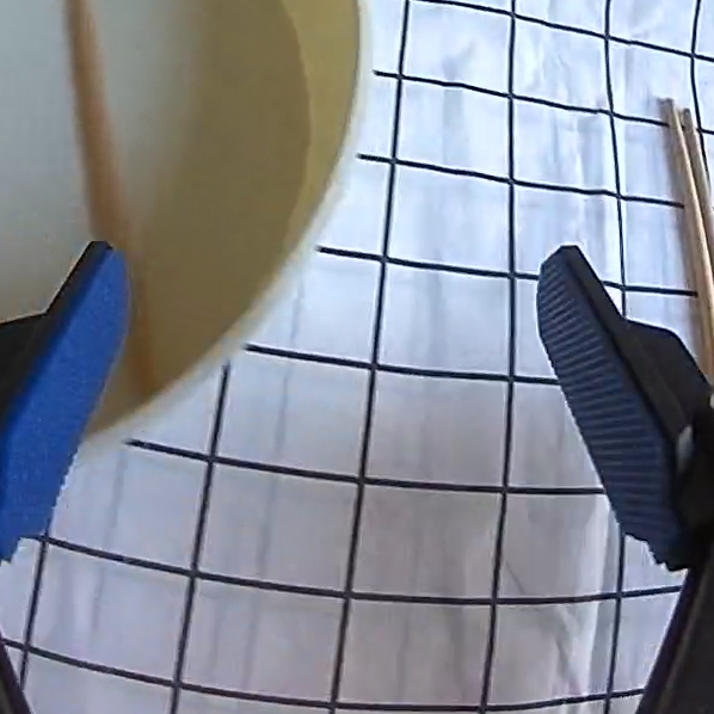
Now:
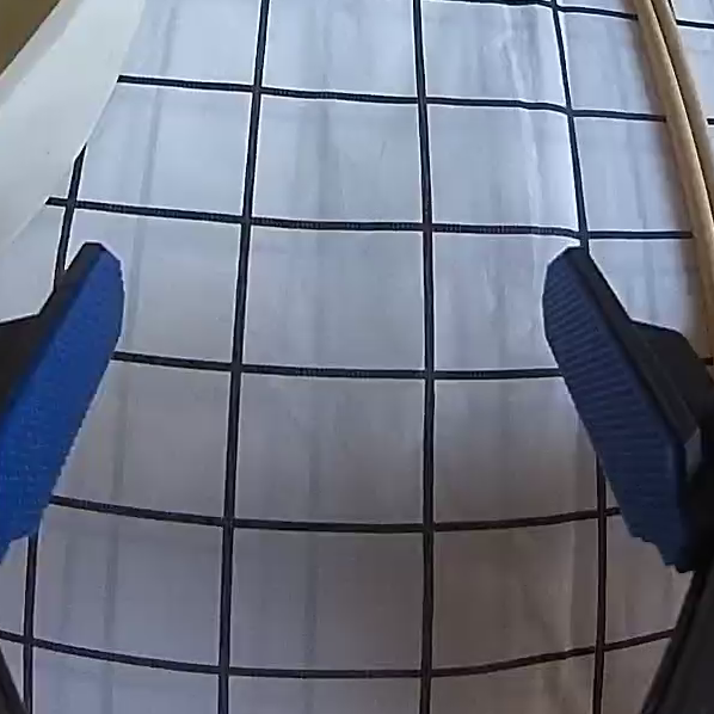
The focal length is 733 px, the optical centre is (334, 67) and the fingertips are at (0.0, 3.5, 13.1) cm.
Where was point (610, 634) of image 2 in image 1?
[618, 683]
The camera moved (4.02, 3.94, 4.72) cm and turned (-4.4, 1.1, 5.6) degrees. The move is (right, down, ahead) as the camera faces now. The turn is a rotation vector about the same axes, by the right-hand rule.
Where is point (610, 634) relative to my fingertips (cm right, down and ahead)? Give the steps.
Same point in image 1: (618, 683)
Lens distortion: too large to triangulate
Estimated depth ≈ 13.5 cm
Right of the camera ≈ 7.0 cm
Down from the camera ≈ 14.4 cm
From the fingertips = (right, down, depth) - fingertips = (7.0, 14.4, 13.5) - (0.0, 3.5, 13.1) = (7.0, 10.9, 0.4) cm
Between the fingers? no
